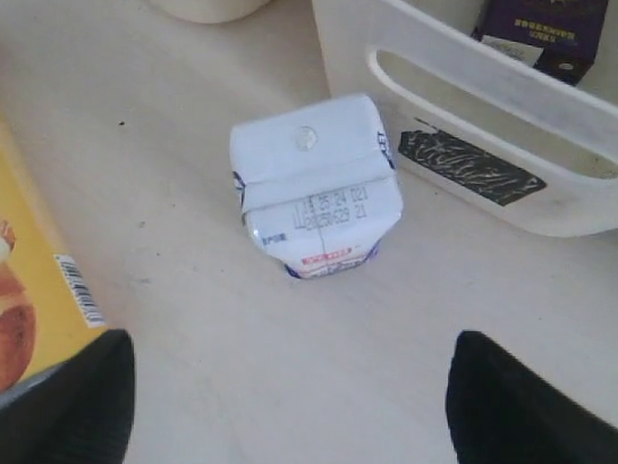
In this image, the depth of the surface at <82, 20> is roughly 30.4 centimeters.
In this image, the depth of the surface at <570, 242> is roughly 26.4 centimeters.
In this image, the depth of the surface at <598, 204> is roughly 18.0 centimeters.
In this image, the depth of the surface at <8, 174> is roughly 23.8 centimeters.
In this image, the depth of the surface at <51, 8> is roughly 30.6 centimeters.
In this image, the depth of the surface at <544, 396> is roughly 9.1 centimeters.
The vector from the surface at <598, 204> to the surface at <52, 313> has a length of 19.8 centimeters.
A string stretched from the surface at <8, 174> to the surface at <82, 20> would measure 11.2 centimeters.
